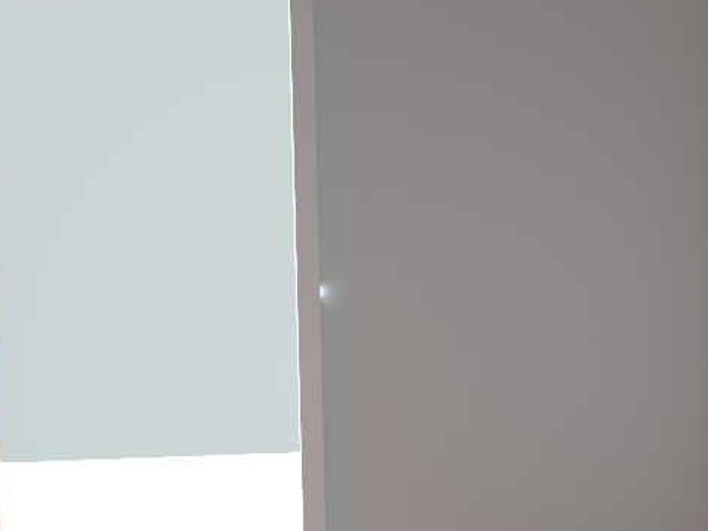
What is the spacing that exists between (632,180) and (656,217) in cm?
13

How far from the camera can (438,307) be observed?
379 centimetres

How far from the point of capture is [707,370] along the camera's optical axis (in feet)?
12.7

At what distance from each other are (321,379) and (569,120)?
1.02m

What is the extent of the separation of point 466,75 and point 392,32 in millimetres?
244

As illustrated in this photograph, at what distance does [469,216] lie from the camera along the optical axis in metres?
3.80

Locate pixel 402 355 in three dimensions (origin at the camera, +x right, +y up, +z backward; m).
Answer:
(0.14, -0.26, -3.78)

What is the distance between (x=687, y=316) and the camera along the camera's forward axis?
3.88m

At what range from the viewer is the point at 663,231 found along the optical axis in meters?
3.87

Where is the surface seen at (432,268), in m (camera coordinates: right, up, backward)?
(0.22, -0.01, -3.79)

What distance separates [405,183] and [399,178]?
2 centimetres

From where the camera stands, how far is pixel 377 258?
12.4ft

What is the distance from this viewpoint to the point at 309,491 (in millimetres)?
3711

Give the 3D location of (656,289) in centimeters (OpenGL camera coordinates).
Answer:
(87, -7, -387)

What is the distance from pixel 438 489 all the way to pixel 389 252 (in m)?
0.70

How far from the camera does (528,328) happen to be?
382cm

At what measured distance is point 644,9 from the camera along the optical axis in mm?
3868

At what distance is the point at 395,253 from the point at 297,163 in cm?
37
